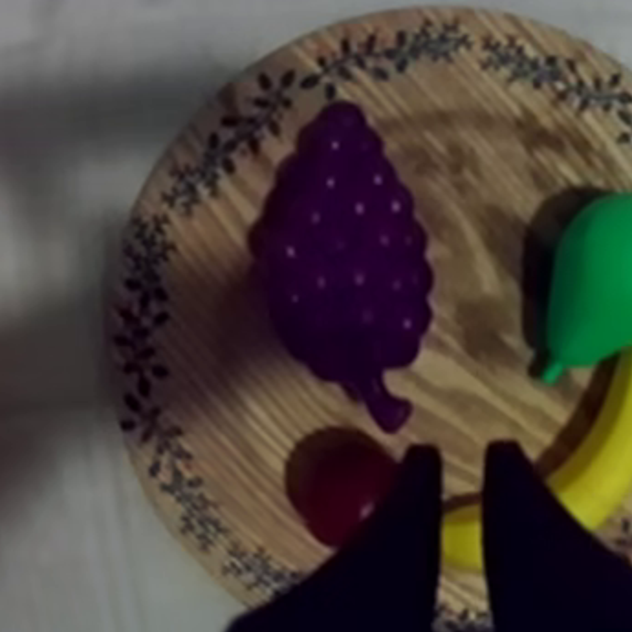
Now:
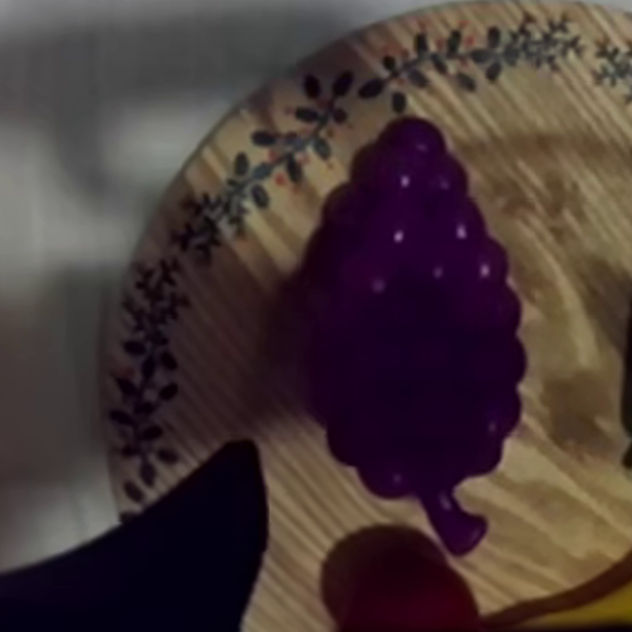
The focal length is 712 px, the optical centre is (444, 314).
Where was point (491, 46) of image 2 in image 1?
[399, 46]
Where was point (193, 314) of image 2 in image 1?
[179, 256]
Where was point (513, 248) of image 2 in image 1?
[422, 196]
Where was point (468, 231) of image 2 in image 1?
[383, 179]
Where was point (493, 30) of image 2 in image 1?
[401, 33]
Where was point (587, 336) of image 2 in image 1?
[488, 268]
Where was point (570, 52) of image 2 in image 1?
[461, 47]
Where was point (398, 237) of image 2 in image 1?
[330, 184]
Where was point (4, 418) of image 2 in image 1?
[26, 352]
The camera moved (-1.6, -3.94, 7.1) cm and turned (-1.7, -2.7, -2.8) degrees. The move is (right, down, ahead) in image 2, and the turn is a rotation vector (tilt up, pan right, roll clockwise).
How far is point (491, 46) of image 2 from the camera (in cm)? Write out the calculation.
Match in image 1: (399, 46)
Lens distortion: too large to triangulate
Depth by eye ≈ 23.8 cm
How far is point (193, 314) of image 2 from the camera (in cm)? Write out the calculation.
Match in image 1: (179, 256)
Lens distortion: too large to triangulate
Depth by eye ≈ 23.2 cm
